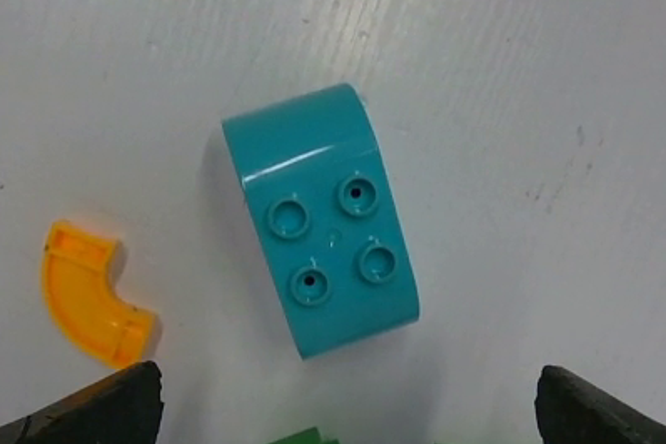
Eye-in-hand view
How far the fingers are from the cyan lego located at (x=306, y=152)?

Around 51 mm to the cyan lego located at (x=306, y=152).

